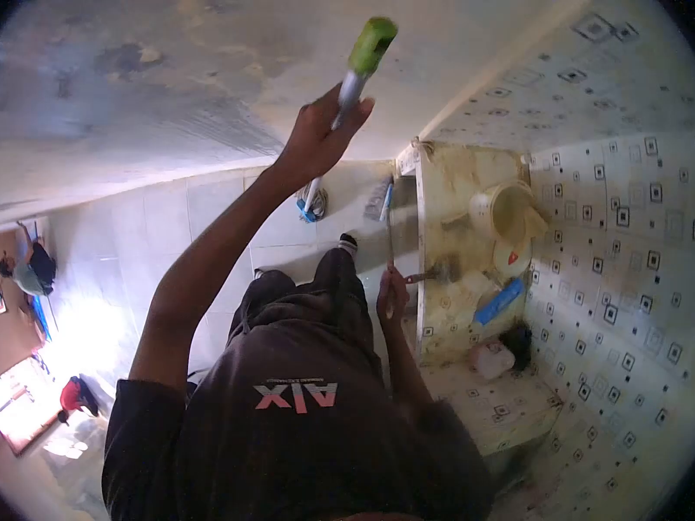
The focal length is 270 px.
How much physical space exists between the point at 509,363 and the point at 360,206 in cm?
107.5

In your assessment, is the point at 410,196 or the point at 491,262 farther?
the point at 410,196

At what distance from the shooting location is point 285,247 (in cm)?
150.2

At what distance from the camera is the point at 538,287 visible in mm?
815

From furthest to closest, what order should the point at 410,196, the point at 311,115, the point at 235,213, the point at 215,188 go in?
the point at 215,188
the point at 410,196
the point at 235,213
the point at 311,115

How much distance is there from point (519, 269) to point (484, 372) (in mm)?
409

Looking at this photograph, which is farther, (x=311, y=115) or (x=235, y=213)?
(x=235, y=213)

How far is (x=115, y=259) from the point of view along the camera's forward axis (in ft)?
5.667

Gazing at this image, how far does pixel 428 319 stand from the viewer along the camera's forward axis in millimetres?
938

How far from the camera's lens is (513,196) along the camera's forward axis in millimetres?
736

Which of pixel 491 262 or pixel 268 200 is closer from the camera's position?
pixel 268 200

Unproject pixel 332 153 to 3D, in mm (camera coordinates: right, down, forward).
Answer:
(-15, -115, 269)

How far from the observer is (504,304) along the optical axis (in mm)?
895

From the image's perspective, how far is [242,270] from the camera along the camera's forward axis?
1.506 m

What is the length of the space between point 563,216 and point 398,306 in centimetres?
62.9

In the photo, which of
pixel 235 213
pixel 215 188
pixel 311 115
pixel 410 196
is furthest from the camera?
pixel 215 188

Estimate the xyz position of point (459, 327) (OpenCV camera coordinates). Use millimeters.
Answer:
(432, 257, 936)

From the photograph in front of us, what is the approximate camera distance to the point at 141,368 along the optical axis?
0.775 ft

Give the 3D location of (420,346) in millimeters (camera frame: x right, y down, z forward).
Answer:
(286, 337, 976)

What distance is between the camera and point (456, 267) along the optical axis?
880 millimetres

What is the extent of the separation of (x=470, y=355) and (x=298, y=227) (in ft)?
3.534

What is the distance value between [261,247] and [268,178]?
1.258 metres

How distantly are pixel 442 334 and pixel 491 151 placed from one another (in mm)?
706
